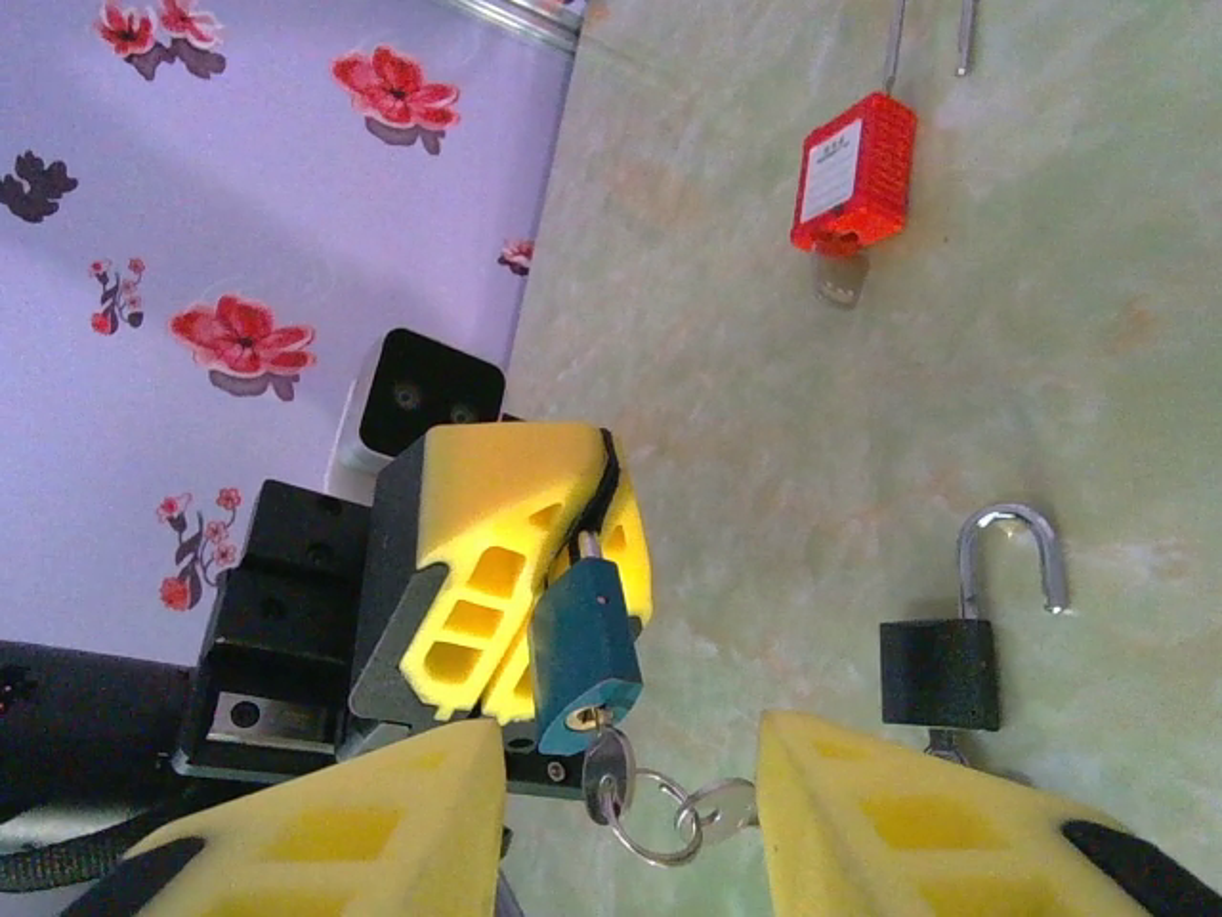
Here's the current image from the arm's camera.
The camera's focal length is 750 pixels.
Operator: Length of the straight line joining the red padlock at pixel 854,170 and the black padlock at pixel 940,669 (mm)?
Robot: 165 mm.
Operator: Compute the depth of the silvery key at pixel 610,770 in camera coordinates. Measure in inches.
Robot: 4.4 in.
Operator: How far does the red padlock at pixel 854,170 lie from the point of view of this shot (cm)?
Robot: 25.4 cm.
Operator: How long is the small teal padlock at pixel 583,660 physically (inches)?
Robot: 1.2 in.
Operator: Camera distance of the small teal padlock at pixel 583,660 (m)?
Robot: 0.121 m.
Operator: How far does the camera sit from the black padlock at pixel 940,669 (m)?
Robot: 0.195 m.
